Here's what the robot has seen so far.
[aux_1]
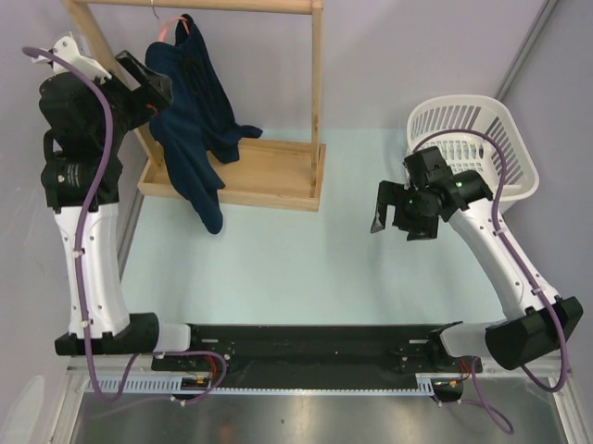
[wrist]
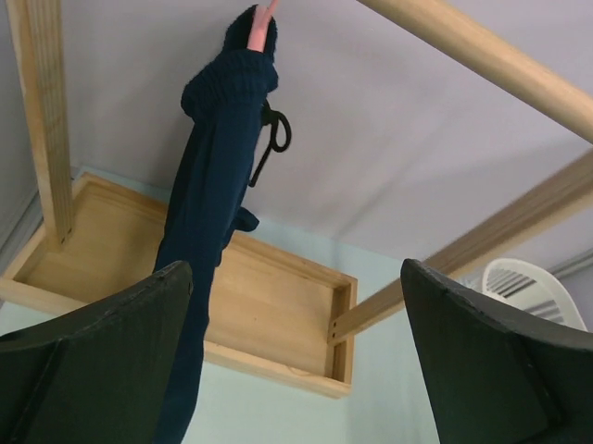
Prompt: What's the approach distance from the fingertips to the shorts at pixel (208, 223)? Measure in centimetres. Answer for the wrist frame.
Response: The along-axis distance from the fingertips to the shorts at pixel (208, 223) works out to 7.3 centimeters.

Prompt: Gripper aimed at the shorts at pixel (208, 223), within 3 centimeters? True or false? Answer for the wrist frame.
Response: False.

